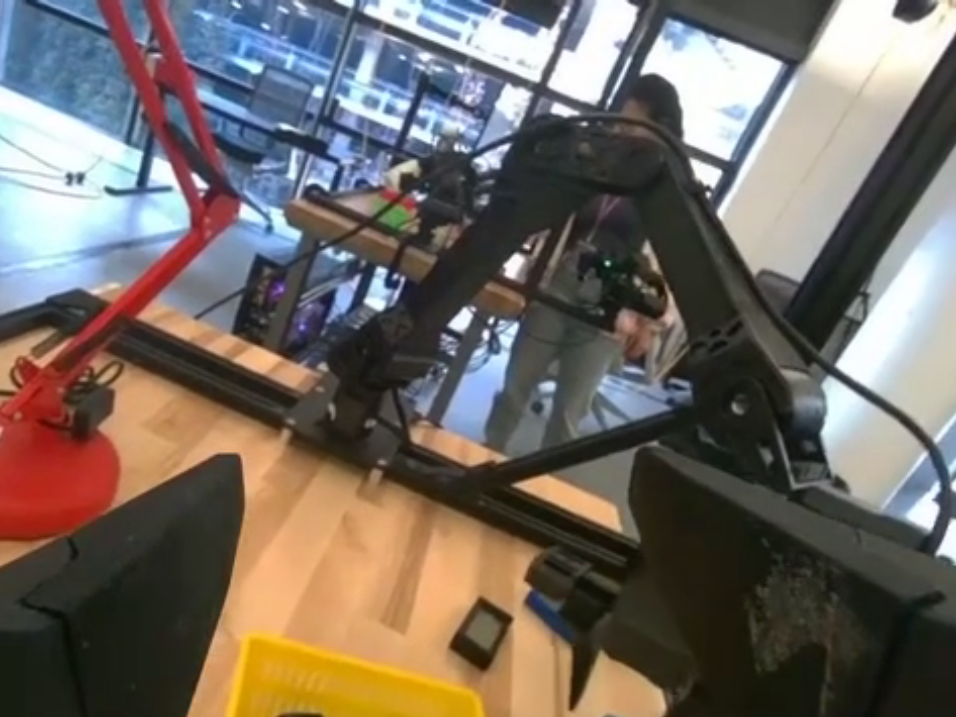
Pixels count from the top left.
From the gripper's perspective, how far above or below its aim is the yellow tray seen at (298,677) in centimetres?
25.5 centimeters down.

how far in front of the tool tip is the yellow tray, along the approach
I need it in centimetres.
21.2 centimeters.

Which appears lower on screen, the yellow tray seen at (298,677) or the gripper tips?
The yellow tray seen at (298,677).

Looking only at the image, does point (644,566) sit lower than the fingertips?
Yes.

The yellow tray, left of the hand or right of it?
Left.

